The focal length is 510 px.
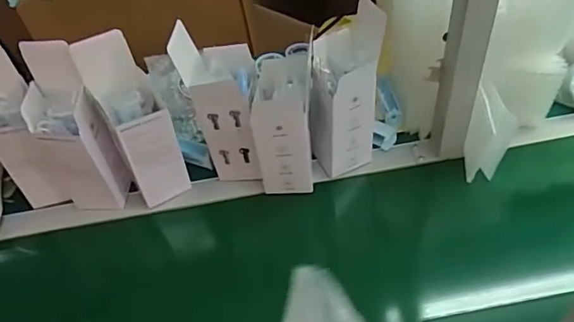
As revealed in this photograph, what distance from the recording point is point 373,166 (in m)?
0.773

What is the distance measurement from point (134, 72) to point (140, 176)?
0.472 feet

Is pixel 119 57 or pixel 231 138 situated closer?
pixel 119 57

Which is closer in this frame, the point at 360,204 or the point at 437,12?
the point at 437,12

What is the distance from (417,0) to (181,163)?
0.385m

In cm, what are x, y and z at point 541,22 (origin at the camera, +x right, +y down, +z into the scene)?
(31.5, -17.2, 62.6)

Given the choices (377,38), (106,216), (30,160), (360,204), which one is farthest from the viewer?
(360,204)

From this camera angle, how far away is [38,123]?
64.6 centimetres

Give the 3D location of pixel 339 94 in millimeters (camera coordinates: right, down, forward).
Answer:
(67, -84, 640)

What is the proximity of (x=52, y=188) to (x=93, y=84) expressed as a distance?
0.186 meters

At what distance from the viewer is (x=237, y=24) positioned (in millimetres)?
913

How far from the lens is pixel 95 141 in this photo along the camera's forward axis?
0.670 meters

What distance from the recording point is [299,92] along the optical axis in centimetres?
60.2

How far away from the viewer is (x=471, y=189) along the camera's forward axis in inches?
29.51

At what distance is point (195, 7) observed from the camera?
887 millimetres

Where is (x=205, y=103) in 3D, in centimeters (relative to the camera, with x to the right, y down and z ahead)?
(-10.6, -7.5, 65.8)

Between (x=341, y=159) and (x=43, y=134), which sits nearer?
(x=43, y=134)

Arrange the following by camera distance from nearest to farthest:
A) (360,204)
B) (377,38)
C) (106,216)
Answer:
(377,38) → (106,216) → (360,204)

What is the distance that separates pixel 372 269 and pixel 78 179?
547mm

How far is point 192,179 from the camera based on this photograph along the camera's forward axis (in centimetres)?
76.7

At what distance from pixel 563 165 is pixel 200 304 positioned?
0.776 metres

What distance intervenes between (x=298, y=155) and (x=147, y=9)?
1.332ft

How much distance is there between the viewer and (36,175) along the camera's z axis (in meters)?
0.704
